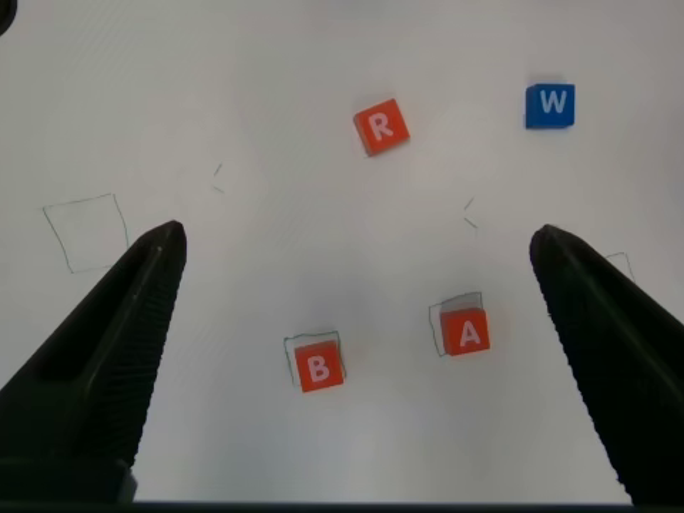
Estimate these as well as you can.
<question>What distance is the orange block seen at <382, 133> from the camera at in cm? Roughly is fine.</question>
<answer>32cm</answer>
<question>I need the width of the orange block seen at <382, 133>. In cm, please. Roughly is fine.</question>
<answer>3cm</answer>
